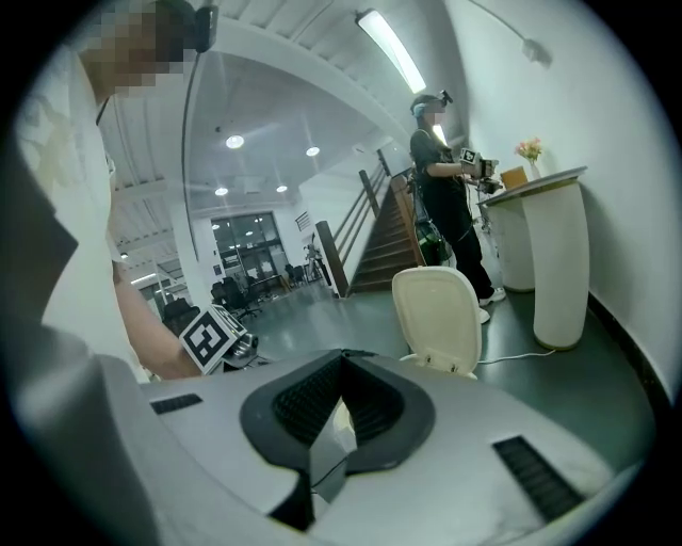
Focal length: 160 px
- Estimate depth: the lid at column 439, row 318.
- Maybe 0.281 meters.
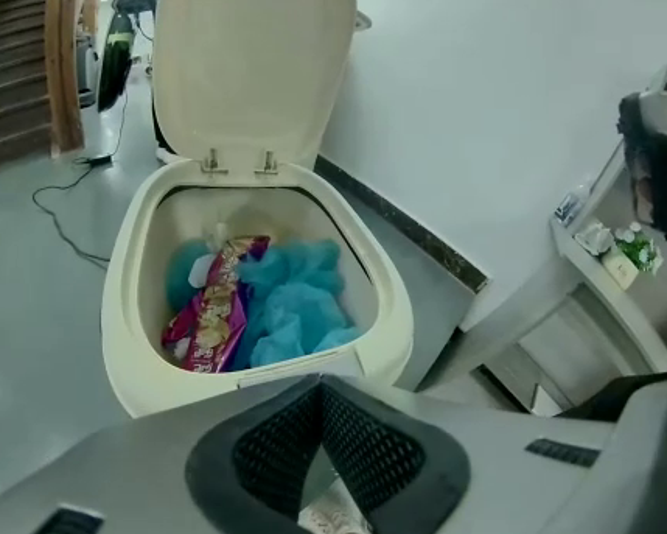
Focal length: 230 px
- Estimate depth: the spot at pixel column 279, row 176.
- Maybe 0.282 meters.
